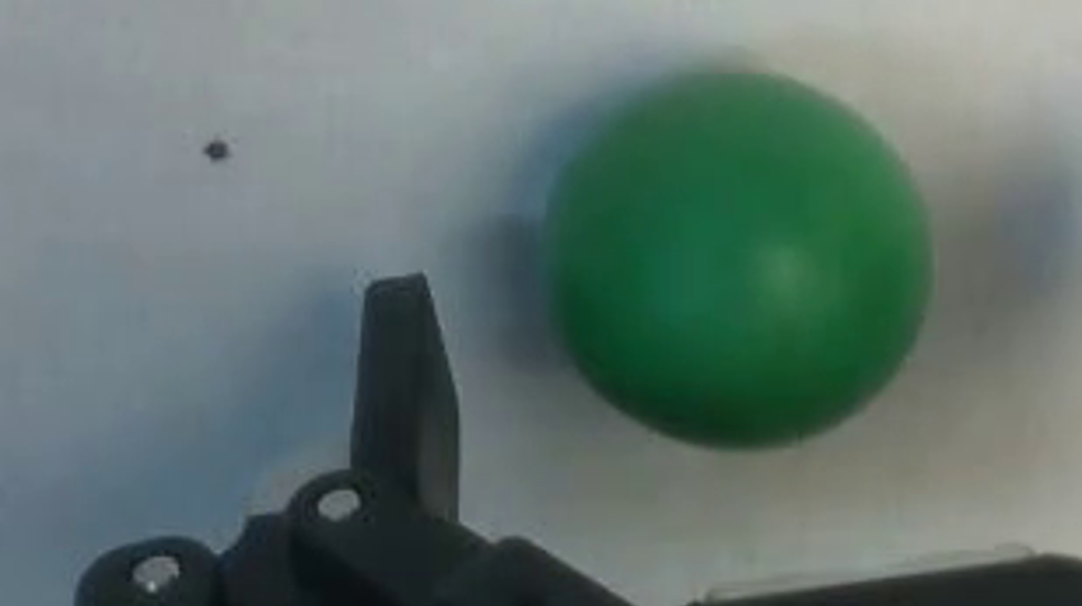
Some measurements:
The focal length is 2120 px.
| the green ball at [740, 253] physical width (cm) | 4.4 |
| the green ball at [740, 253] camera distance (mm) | 226 |
